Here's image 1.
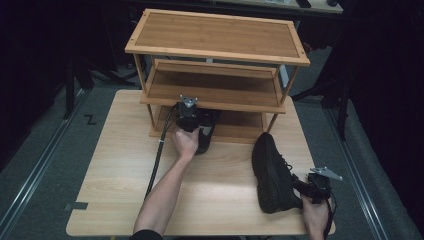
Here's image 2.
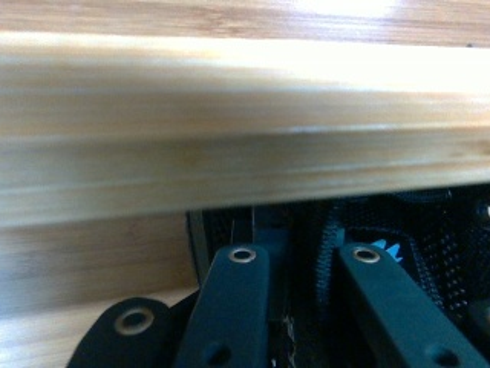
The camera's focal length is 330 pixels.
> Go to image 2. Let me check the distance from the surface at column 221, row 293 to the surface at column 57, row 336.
0.174 m
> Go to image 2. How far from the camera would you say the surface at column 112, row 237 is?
0.236 m
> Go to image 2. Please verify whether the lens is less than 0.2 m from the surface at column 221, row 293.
Yes
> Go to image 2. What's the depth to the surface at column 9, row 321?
0.189 m
